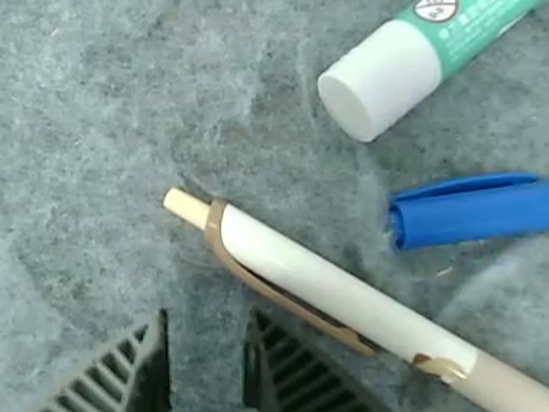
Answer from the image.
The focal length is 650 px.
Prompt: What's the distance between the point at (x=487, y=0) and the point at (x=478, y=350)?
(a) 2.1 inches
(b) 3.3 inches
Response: b

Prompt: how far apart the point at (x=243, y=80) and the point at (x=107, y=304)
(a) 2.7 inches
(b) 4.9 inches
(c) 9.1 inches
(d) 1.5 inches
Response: a

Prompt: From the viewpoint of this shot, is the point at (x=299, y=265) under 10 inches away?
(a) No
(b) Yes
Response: b

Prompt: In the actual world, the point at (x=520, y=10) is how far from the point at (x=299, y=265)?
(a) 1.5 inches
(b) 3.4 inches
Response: b

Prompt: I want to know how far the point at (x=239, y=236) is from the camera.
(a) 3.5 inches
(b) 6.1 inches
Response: b

